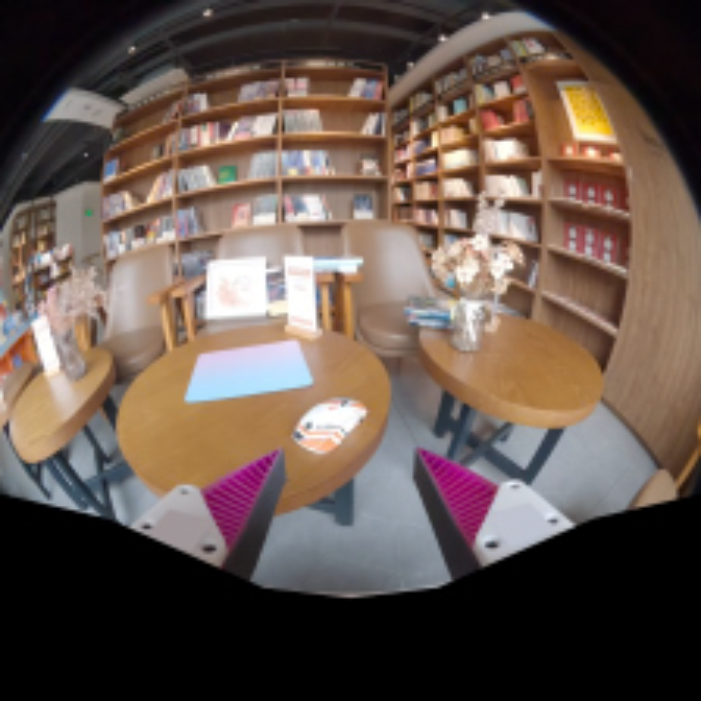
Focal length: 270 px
Would you say the mouse is wider than 0.087 meters?
No

How far does the camera sit from the light blue mat, in m? Leave out the unit.
0.555

Depth check: which is nearer the camera, the chair or the round wooden worktop?
round wooden worktop

Which would the camera see as farther away: the mouse or the upright white display?
upright white display

